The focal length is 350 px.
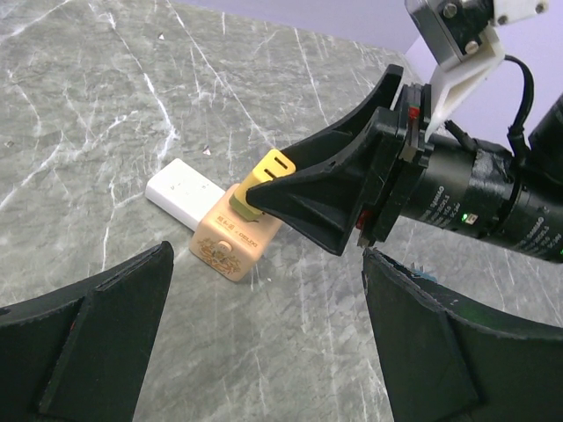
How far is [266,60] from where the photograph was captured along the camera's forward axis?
1.781 feet

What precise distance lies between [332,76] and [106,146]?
1.381 feet

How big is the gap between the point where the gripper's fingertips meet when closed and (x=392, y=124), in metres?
0.090

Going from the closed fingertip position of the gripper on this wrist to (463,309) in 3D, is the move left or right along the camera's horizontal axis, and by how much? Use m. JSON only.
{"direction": "right", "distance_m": 0.049}

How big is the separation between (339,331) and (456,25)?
0.908ft

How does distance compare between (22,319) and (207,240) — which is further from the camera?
(207,240)

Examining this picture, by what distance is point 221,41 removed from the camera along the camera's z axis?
1.688ft

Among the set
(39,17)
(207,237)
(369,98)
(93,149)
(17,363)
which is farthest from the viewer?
(39,17)

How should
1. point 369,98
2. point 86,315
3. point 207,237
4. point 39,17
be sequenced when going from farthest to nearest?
point 39,17
point 207,237
point 369,98
point 86,315

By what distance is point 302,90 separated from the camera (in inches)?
21.37

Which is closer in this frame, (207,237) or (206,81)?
(207,237)

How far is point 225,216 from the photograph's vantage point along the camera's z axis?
281 millimetres

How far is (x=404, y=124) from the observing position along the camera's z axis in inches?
6.72

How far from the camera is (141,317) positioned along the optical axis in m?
0.116

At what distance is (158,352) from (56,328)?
209 millimetres

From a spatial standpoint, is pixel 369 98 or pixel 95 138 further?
pixel 95 138

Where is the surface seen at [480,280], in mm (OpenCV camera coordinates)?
(288, 96, 491)

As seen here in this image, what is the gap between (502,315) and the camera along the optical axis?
0.078 metres

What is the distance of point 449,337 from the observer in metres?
0.072

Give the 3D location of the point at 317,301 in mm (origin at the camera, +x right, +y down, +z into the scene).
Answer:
(37, 90, 349)

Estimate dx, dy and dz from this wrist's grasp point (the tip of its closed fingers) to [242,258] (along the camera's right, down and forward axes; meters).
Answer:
(-0.025, 0.019, 0.135)

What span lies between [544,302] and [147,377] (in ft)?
1.923

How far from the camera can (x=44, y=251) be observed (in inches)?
10.30

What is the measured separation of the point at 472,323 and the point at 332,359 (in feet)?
0.909

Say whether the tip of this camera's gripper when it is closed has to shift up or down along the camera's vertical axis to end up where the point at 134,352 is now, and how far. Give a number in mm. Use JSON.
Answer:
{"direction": "down", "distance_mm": 28}

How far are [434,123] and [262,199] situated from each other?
0.399 ft

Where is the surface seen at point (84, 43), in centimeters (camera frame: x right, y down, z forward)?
(-22.5, -19.5, 39.1)
